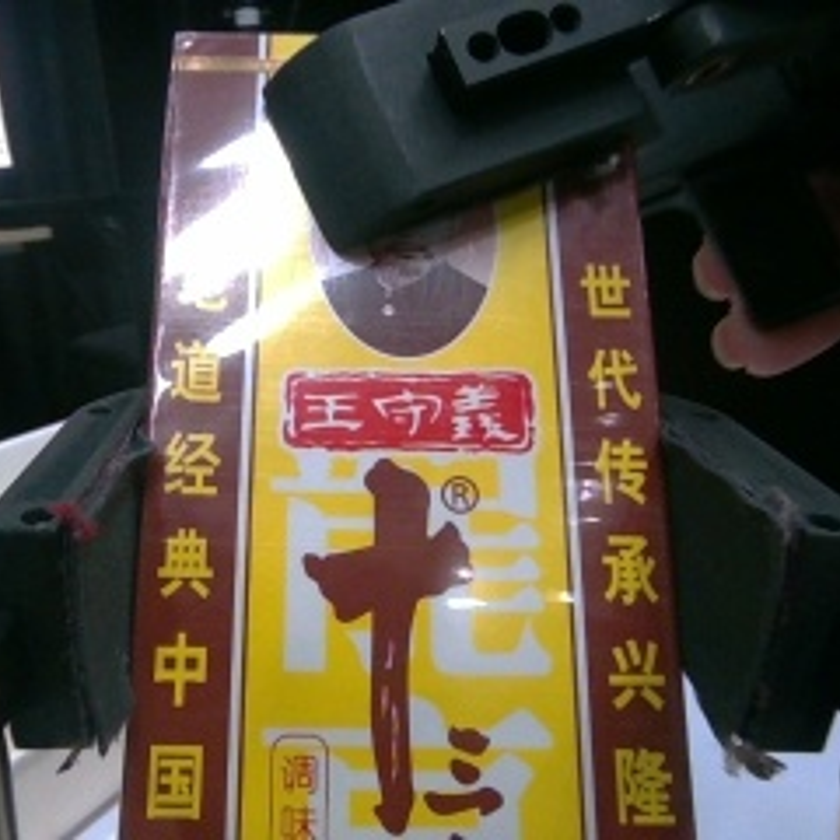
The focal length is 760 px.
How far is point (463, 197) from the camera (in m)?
0.085
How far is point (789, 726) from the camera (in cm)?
6.5
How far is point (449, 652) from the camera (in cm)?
7.2
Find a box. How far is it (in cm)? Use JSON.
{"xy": [407, 670], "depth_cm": 7.1}
